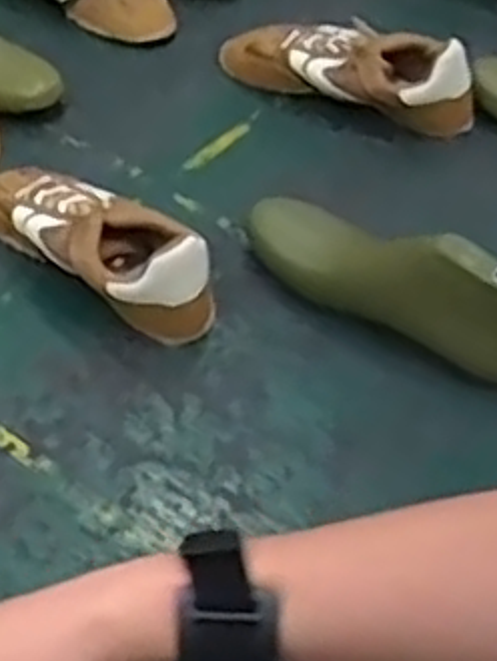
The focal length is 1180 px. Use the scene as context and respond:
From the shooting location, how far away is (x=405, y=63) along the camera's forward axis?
1072 mm

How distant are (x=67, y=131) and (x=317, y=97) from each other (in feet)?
0.736

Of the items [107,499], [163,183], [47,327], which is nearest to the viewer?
[107,499]

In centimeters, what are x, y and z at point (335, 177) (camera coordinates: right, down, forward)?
(7.4, -13.3, 102.7)

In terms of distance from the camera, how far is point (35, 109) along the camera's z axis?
1.022 meters

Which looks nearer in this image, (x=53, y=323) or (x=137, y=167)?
(x=53, y=323)

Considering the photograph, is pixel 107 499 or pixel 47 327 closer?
pixel 107 499

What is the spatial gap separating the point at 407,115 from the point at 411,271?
0.870ft

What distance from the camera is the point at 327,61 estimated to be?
103.7cm

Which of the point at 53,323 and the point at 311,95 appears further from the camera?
the point at 311,95

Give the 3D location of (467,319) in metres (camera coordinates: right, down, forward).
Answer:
(0.146, -0.008, 0.813)

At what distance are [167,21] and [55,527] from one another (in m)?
0.588

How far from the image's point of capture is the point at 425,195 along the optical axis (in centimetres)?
102.6

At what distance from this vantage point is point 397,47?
3.435 ft

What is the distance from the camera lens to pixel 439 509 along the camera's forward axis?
420 millimetres

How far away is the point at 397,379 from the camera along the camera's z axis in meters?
0.857

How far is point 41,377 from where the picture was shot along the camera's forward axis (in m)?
0.824

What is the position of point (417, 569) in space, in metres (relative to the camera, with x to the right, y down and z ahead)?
(0.056, 0.080, 0.407)

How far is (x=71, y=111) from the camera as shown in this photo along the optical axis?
3.406 feet

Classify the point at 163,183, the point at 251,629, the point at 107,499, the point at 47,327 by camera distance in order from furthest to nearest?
1. the point at 163,183
2. the point at 47,327
3. the point at 107,499
4. the point at 251,629

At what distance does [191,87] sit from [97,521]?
52.1 centimetres

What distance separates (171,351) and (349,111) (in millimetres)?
319

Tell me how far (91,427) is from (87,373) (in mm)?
51
